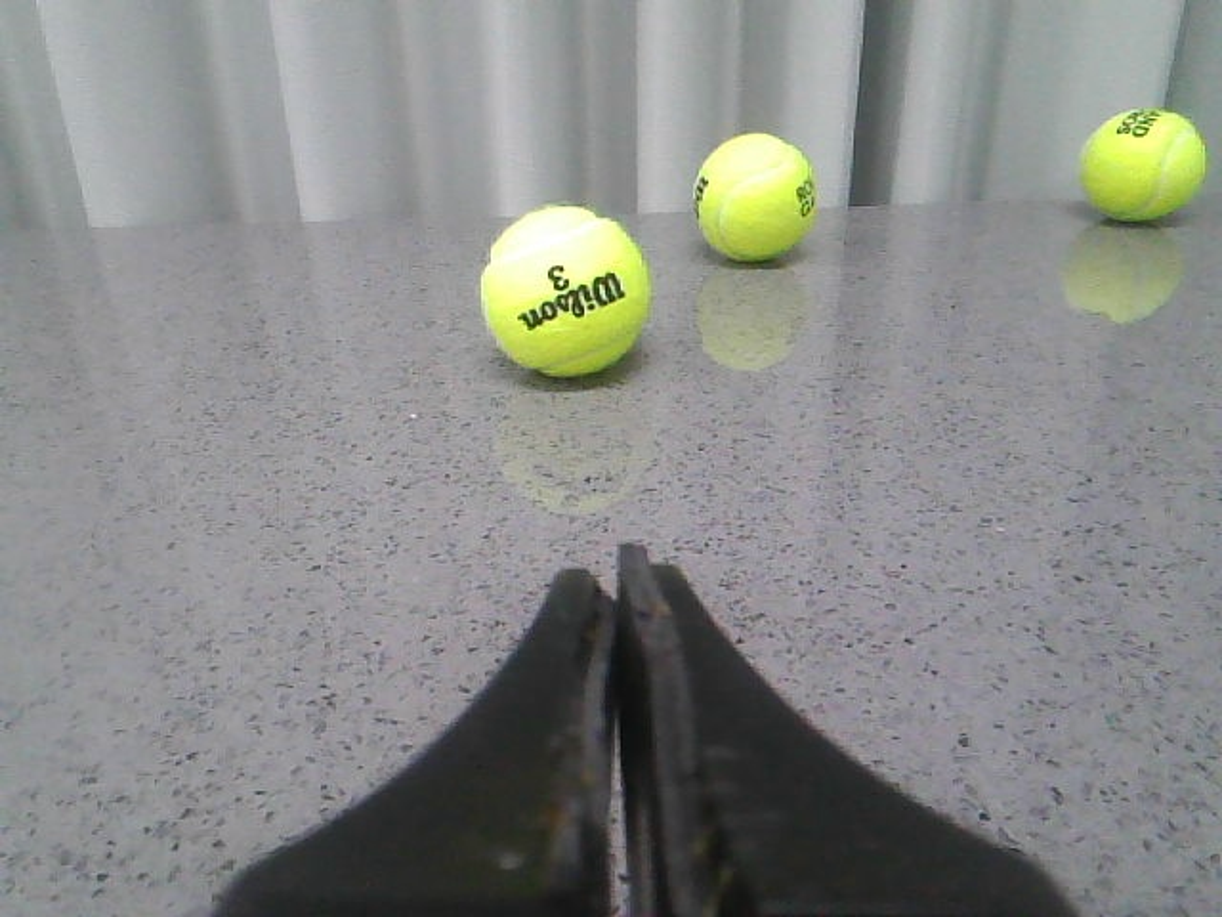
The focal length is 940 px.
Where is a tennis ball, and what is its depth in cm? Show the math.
Position in the image: (753, 195)
Edges: (754, 134), (754, 260)
Apparent span = 260 − 134 = 126 px
Actual span ≈ 6.5 cm
Distance from the camera = focal length × actual span / apparent span = 940 × 6.5 / 126 = 48.5 cm
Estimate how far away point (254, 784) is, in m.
0.195
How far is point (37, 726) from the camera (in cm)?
21.2
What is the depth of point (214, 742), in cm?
20.6
